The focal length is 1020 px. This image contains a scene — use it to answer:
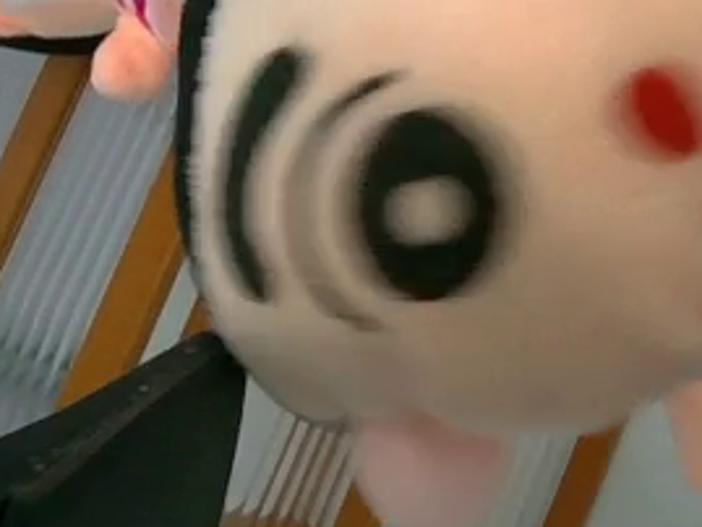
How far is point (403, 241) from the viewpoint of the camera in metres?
0.132

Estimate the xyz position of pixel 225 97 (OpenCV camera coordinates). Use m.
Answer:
(-0.017, -0.023, 0.144)

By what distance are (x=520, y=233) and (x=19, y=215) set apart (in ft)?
1.064

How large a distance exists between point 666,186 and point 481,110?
2.5 cm

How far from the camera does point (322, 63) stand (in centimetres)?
13.5

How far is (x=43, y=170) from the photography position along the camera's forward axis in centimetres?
41.7

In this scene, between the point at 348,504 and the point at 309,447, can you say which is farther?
the point at 309,447

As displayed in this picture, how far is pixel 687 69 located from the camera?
12.0 centimetres

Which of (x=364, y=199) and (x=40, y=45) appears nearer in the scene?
(x=364, y=199)

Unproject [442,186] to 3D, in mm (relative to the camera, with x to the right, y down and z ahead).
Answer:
(12, -10, 129)

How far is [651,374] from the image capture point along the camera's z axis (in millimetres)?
136

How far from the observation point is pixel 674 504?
526 millimetres

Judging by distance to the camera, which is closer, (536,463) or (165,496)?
(165,496)

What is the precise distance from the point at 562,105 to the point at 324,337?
0.151 ft

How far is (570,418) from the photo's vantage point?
143 mm

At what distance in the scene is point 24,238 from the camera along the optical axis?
1.371 feet

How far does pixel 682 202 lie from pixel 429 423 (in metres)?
0.051

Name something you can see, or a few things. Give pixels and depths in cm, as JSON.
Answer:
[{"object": "peach-faced doll", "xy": [510, 43], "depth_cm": 12.3}]
